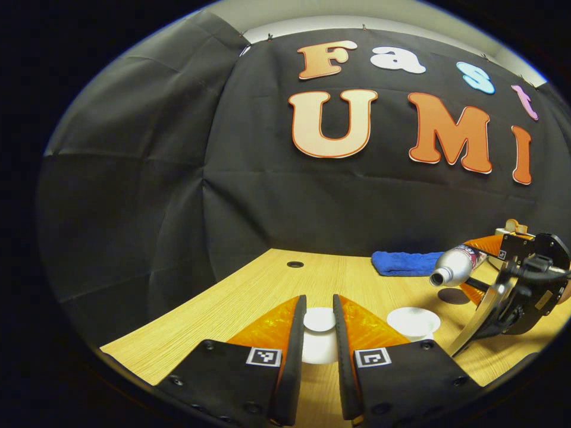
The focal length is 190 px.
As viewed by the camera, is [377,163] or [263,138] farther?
[263,138]

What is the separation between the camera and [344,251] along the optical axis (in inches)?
26.89

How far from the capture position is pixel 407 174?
0.547 m

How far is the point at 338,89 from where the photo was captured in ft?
1.820

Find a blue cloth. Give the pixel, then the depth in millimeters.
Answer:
(405, 263), 529 millimeters

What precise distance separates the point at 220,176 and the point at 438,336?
833 millimetres

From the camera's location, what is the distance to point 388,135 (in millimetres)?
539

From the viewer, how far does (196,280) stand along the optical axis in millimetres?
663

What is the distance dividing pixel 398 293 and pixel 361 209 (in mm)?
350

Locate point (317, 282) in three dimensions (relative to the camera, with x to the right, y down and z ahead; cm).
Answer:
(8.5, 21.8, 49.4)

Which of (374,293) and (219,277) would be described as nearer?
(374,293)

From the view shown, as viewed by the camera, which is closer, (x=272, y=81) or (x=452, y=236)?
(x=452, y=236)

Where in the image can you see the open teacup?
(413,321)

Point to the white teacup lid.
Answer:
(319,339)

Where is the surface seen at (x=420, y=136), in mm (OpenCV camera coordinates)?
(456, -320, 491)

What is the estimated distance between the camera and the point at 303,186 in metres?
0.671

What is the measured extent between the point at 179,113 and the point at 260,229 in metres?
0.597

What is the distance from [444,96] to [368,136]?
1.374ft

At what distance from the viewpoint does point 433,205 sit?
21.04 inches

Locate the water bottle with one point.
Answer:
[452, 268]

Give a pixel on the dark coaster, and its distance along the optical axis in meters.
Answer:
[454,295], 0.298 meters

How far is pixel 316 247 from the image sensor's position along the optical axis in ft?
2.332
